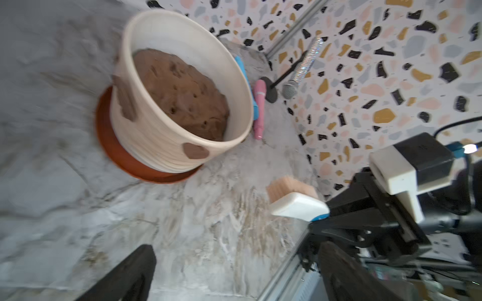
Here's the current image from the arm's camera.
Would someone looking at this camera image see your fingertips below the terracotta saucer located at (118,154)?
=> Yes
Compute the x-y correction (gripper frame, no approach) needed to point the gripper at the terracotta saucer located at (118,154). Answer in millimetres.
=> Left: 204 millimetres; down: 38 millimetres
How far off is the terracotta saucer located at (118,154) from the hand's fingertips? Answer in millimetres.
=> 286 millimetres
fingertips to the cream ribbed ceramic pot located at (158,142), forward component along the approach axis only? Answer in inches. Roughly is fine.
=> 6 inches
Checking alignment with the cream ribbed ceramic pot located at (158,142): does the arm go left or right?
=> Left
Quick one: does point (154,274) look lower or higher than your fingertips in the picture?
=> Lower
